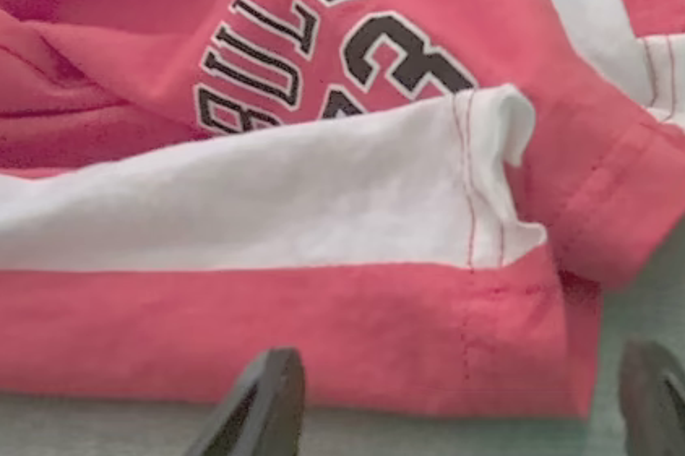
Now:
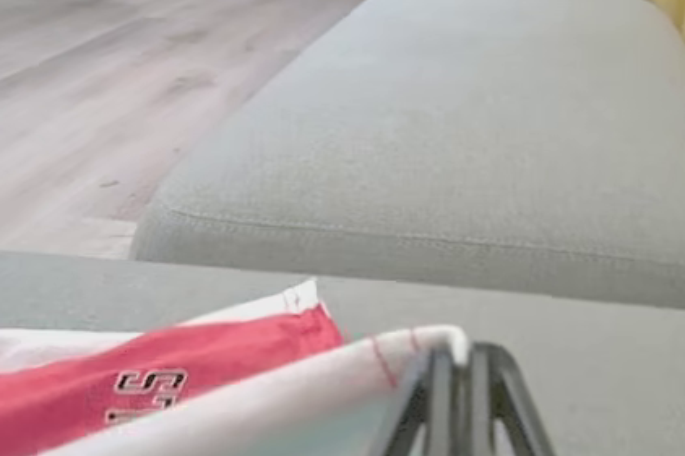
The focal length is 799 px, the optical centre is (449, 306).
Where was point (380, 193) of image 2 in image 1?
out of view
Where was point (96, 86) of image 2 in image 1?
out of view
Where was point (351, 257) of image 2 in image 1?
out of view
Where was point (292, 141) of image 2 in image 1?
out of view
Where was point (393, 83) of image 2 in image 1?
out of view
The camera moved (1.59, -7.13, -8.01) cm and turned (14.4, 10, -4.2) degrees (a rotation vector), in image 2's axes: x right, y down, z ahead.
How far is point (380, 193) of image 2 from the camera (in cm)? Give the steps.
Same point in image 1: out of view, so can't triangulate
Estimated depth ≈ 63.1 cm
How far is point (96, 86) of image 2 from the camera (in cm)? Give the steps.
Same point in image 1: out of view, so can't triangulate
Estimated depth ≈ 197.9 cm
